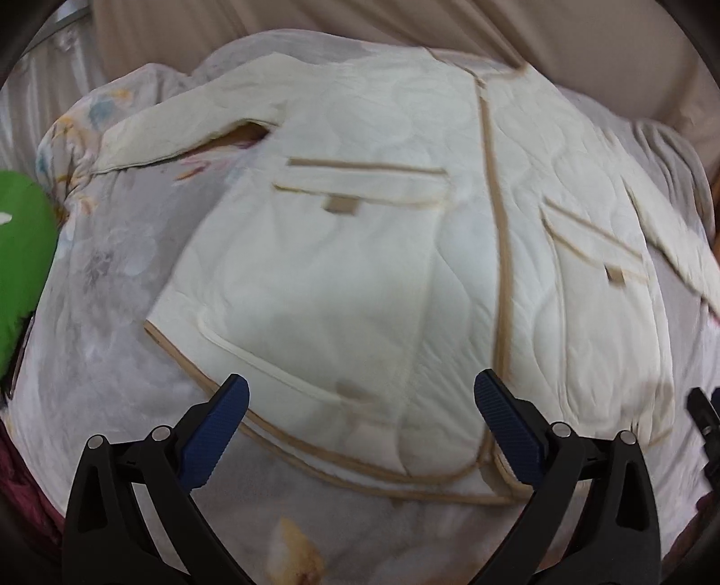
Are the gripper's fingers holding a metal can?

No, they aren't.

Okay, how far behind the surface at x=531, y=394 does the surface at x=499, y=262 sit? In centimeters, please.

4.4 cm

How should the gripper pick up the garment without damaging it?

Pinch the fabric gently and lift slowly.

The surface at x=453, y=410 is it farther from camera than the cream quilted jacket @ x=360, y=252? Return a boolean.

false

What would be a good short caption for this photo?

A cream quilted jacket with tan trim lies spread out on a patterned grey cloth in front of a gripper.

